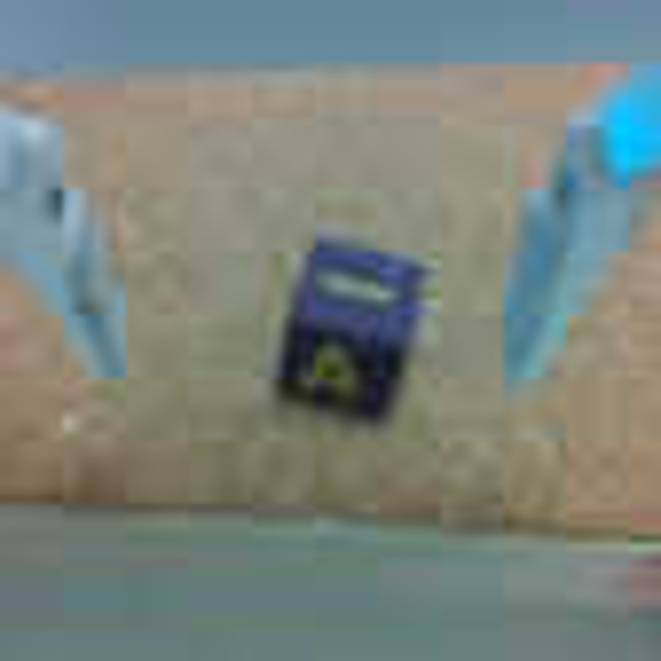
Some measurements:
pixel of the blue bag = can't see any blue bag
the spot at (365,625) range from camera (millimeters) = 250
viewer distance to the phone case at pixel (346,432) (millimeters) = no phone case in view
